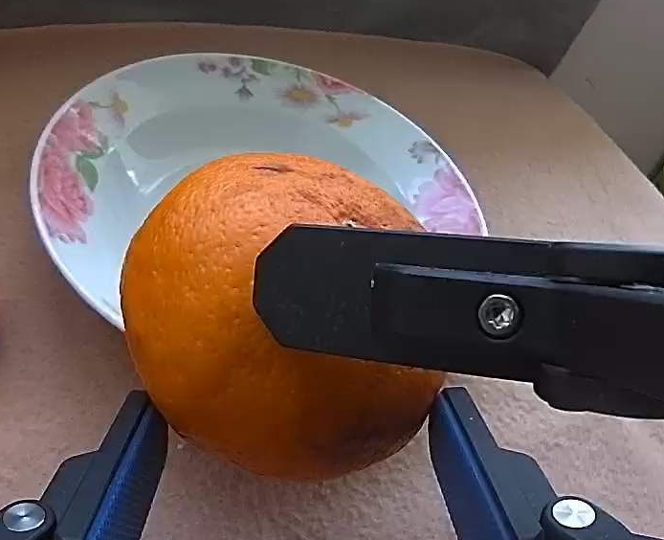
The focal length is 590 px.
[request] What is the depth value of the spot at (x=631, y=126) (centimeters)?
[reply] approximately 61.4 cm
[request] Check whether the distance from the camera to the spot at (x=521, y=84) is below 60 cm. Reply YES or NO.
[reply] YES
[request] When you look at this picture and think about how far things are from the camera, which would you say is nearer, the spot at (x=480, y=108) or the spot at (x=65, y=376)?
[reply] the spot at (x=65, y=376)
